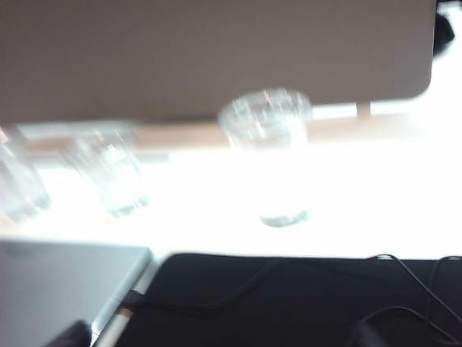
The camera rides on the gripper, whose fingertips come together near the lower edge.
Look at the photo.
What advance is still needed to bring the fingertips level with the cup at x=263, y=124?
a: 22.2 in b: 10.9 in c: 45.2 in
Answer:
b
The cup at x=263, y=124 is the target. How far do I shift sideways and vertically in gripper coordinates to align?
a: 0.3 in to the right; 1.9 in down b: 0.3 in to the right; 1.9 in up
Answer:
a
